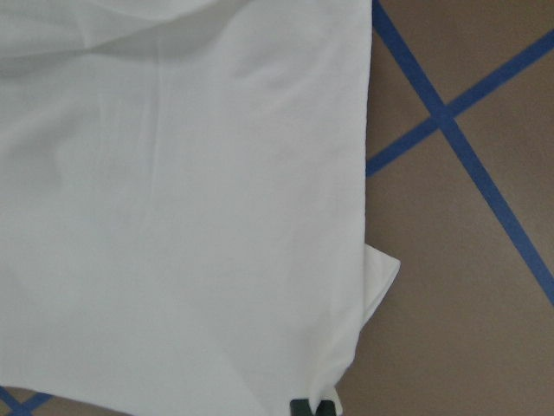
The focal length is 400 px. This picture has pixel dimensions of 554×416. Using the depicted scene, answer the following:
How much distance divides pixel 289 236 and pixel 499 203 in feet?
0.46

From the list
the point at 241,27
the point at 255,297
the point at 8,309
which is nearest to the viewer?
the point at 241,27

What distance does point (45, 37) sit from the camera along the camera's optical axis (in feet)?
0.80

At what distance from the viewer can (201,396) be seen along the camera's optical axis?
28.8cm

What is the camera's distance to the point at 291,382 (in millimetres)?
264

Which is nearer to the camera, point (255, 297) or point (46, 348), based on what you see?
point (255, 297)

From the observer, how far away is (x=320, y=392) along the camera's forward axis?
15.9 cm

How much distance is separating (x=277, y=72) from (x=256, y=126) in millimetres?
35

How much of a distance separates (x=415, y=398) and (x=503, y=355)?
7.2cm

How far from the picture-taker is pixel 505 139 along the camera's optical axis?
0.25 meters

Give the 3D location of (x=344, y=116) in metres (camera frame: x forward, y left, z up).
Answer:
(0.247, -0.041, 0.055)

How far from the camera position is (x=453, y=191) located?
26.4 cm

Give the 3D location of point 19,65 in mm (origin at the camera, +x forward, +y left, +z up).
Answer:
(253, 164, 90)

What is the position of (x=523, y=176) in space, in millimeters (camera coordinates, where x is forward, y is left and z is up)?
(258, -158, 20)

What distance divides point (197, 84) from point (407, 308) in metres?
0.21

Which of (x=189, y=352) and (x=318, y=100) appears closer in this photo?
(x=318, y=100)

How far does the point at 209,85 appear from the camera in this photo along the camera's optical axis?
250 mm

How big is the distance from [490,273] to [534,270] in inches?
1.14

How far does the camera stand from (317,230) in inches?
10.12

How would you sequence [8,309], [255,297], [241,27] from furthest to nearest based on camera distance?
[8,309]
[255,297]
[241,27]

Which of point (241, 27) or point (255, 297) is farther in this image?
point (255, 297)

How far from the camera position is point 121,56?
0.25m

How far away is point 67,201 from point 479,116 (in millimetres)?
278
